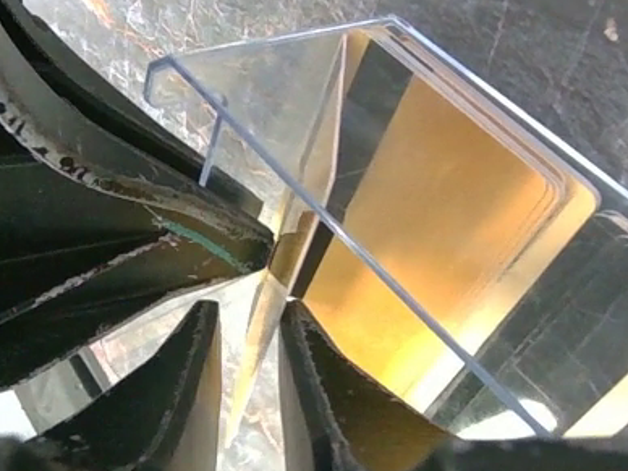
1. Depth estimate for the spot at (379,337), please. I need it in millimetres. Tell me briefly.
Seen from the camera, the spot at (379,337) lies at a depth of 176mm.
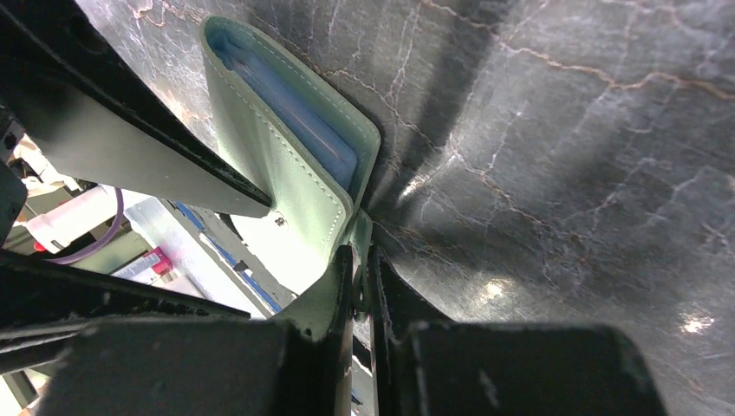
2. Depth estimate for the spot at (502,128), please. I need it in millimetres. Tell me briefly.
Seen from the camera, the spot at (502,128) lies at a depth of 83mm.
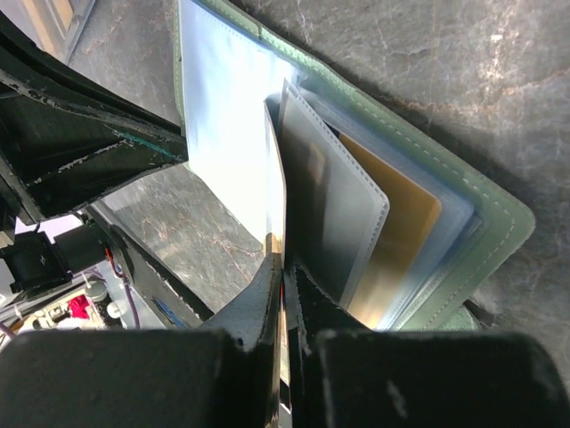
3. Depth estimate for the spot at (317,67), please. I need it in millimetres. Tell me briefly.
Seen from the camera, the spot at (317,67) lies at a depth of 121mm.
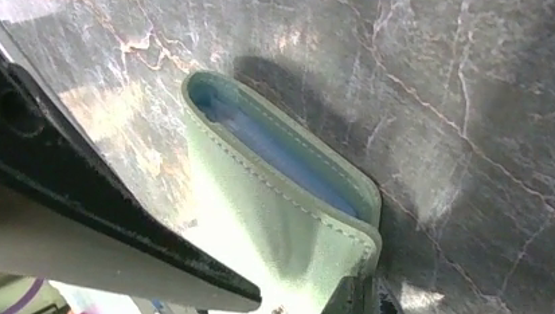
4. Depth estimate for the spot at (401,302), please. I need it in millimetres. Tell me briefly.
Seen from the camera, the spot at (401,302) lies at a depth of 150mm.
